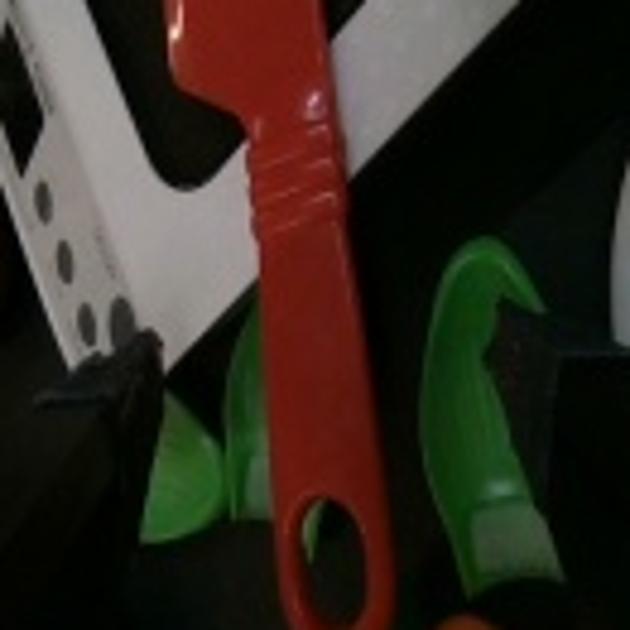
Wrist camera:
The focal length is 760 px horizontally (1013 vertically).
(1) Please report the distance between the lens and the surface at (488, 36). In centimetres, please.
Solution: About 13.6 cm from the camera.
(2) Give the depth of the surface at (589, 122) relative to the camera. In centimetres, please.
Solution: About 15.6 cm.
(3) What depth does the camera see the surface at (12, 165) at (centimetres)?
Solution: Depth: 20.7 cm.
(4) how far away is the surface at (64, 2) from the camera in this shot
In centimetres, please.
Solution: Approximately 18.3 cm.
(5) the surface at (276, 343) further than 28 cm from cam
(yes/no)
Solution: no
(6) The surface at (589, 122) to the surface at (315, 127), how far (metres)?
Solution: 0.057 m or so.
